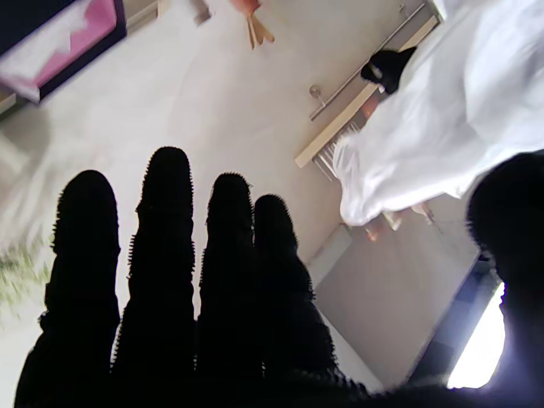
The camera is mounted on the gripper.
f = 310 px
If you measured from the camera, would the surface at (297, 101) or the point at (46, 51) be closer?
the point at (46, 51)

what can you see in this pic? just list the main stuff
black fingers, crumpled white sheet-like thing, metal rail, pale wall, bright light, some greenery

I want to know how far the surface at (74, 129) is from the camera. (in mm)
526 millimetres

What is the direct line distance between the point at (46, 51) and the surface at (297, 101)? (in mm)
590 millimetres

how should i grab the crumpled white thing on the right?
pinch a loose fold gently

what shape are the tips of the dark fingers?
they're rounded at the ends.

